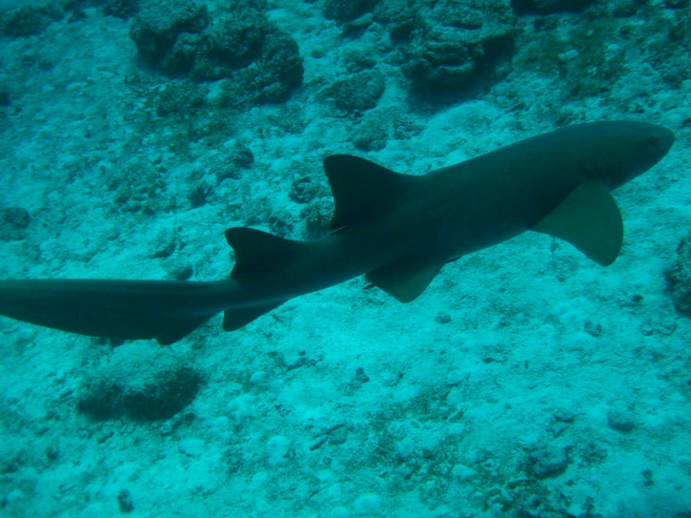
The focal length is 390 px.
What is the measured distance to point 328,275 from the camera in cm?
261

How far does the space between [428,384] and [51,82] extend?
511 inches

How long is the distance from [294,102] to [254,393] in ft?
20.2

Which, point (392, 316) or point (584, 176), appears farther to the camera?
point (392, 316)

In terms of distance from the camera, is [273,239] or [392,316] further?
[392,316]

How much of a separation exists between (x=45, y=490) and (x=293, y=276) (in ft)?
17.2

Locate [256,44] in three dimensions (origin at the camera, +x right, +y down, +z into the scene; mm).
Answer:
(-2027, -4910, 9037)

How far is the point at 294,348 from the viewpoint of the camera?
5069 mm

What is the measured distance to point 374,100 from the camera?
7.63 m

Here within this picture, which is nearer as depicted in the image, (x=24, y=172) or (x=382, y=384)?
(x=382, y=384)

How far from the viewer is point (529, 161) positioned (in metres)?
2.56

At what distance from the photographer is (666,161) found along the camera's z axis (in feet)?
15.6

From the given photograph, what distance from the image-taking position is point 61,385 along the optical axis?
6.04 meters

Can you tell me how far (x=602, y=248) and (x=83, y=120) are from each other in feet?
37.8

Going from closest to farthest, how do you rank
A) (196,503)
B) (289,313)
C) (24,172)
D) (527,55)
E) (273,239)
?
(273,239) → (196,503) → (289,313) → (527,55) → (24,172)

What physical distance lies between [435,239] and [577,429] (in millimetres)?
2320

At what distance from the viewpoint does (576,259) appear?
4.58m

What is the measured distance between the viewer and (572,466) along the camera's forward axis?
3.23 m

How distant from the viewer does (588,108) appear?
229 inches

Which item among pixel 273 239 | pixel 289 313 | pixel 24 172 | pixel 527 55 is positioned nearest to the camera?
pixel 273 239

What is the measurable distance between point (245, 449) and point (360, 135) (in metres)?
5.19

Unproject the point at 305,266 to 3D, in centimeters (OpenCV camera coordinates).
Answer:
(-26, 5, 257)

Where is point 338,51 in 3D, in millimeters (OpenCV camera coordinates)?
(-153, -4801, 9141)
